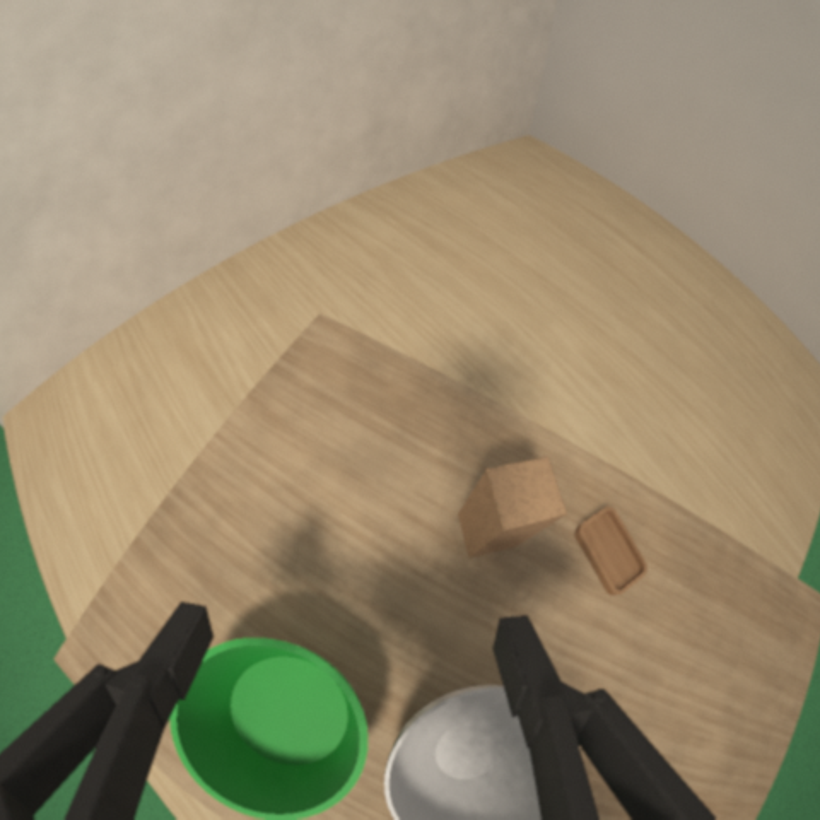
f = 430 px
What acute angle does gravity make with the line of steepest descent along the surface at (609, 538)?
89 deg.

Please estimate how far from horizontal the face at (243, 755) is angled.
75 deg.

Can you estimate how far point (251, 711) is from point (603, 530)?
310 mm.

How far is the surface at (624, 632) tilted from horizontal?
0 deg.

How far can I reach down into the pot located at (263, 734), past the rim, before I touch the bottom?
68 mm.

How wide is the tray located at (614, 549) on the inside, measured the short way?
35 mm.

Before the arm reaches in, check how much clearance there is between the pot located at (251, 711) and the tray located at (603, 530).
206 mm.

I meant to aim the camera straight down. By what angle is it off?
29 deg.

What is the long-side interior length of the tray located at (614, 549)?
62 mm.

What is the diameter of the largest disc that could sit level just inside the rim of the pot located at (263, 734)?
110 mm.

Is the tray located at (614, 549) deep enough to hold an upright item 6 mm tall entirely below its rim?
Yes.

